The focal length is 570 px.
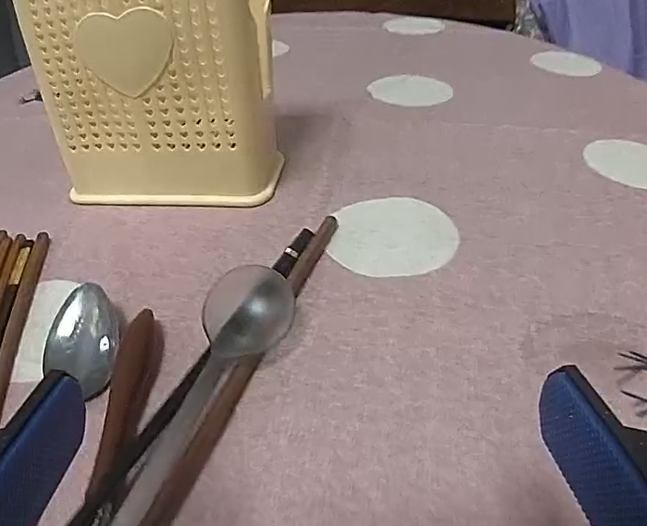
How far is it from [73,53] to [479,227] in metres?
0.238

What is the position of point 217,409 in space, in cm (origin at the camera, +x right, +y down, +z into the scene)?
(-3.8, 5.4, 20.2)

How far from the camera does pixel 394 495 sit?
0.588 ft

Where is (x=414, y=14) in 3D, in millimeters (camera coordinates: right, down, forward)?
(137, -366, 780)

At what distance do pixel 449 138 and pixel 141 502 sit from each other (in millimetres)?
302

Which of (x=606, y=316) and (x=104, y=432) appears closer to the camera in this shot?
(x=104, y=432)

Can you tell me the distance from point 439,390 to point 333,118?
0.255 m

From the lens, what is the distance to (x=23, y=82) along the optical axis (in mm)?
554

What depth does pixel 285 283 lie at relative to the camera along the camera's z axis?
0.758ft

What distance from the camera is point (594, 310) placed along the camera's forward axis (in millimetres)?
239

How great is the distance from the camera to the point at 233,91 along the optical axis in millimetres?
281

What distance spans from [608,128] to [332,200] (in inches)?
8.87

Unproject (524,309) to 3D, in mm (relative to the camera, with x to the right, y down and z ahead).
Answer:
(90, 22, 244)

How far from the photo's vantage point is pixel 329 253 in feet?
0.935

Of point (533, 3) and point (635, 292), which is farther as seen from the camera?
point (533, 3)

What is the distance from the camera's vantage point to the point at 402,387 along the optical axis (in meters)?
0.216

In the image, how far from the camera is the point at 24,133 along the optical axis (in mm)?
438

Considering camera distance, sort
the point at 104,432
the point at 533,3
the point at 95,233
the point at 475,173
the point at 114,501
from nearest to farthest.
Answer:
the point at 114,501
the point at 104,432
the point at 95,233
the point at 475,173
the point at 533,3

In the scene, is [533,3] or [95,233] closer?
[95,233]

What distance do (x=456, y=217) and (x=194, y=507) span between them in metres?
0.202

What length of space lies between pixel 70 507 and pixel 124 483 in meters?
0.026

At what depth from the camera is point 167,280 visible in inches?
10.81

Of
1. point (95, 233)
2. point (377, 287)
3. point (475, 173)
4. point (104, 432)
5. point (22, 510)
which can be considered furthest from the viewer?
point (475, 173)
